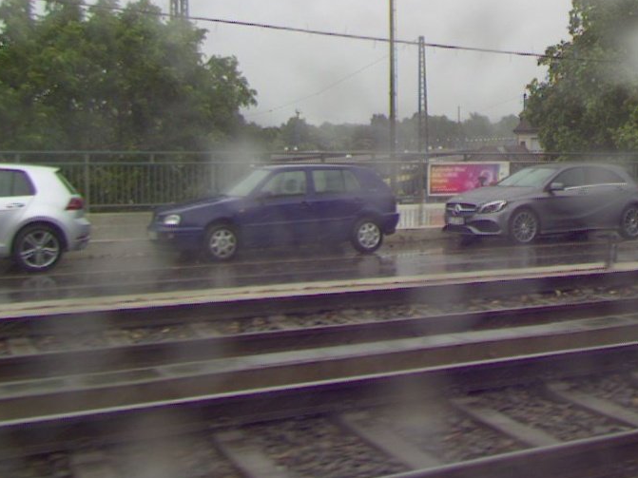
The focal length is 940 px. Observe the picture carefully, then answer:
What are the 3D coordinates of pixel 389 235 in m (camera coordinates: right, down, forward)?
(1.29, -0.06, 16.95)

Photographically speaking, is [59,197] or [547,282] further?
[59,197]

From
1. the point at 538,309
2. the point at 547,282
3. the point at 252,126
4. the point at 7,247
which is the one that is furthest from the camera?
the point at 252,126

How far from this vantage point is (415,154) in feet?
74.8

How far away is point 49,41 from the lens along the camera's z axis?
2435 cm

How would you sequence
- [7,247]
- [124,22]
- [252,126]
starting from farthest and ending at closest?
[252,126]
[124,22]
[7,247]

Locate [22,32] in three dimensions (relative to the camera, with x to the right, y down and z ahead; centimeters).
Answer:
(-707, -482, 2352)

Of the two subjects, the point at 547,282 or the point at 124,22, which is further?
the point at 124,22

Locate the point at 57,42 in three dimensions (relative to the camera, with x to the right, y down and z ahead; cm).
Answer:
(-654, -483, 2455)

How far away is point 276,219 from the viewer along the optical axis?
1483 centimetres

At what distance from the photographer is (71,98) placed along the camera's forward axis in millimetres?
25889

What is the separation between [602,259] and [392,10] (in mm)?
61452

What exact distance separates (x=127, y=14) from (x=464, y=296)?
65.6 feet

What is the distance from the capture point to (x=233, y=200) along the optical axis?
14.6 metres

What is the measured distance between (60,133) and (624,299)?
61.6ft

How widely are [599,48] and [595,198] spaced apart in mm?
44199

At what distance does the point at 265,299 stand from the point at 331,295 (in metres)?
0.59

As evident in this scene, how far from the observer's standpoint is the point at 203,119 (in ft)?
89.0

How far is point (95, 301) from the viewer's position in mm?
8482

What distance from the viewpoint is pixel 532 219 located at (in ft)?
54.3

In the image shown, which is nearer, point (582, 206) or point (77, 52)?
point (582, 206)

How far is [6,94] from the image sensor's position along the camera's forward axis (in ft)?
77.1

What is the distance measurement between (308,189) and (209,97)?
40.4 feet
